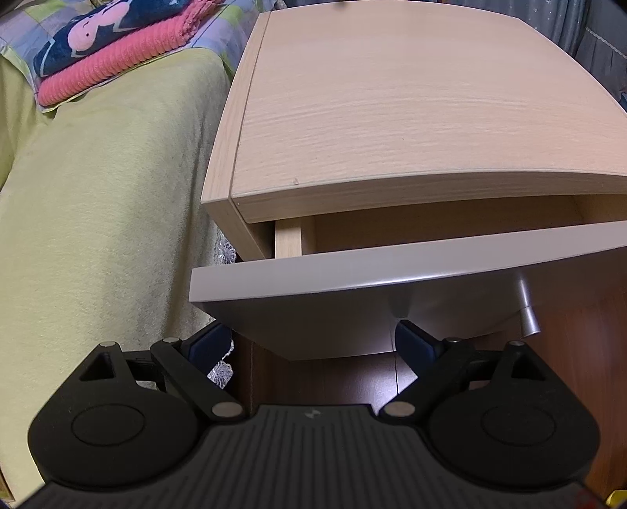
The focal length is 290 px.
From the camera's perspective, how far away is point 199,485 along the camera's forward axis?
3.8 centimetres

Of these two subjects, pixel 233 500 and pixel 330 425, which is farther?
pixel 330 425

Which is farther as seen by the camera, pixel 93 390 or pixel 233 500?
pixel 93 390

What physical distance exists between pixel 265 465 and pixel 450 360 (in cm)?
6.5

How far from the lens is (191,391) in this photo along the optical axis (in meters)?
0.069

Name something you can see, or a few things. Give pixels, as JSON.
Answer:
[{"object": "light wooden nightstand", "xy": [392, 102]}, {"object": "silver knob", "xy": [526, 313]}, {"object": "yellow-green cover", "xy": [98, 234]}]

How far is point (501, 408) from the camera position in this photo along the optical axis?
5.4 cm

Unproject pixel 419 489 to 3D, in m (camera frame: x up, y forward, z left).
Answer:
(-0.040, 0.038, -0.018)

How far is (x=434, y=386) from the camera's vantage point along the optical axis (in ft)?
0.231

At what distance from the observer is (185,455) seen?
0.148ft

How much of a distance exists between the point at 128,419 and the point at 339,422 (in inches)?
1.94

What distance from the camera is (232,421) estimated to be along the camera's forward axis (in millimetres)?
59

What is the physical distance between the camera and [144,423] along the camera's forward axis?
5.1 cm

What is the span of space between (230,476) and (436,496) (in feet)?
0.121

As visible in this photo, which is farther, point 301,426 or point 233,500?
point 301,426

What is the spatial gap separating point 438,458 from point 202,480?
0.045m

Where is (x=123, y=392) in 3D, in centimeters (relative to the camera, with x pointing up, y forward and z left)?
(-3.5, 6.0, 5.1)

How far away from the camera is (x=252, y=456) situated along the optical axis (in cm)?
4.7
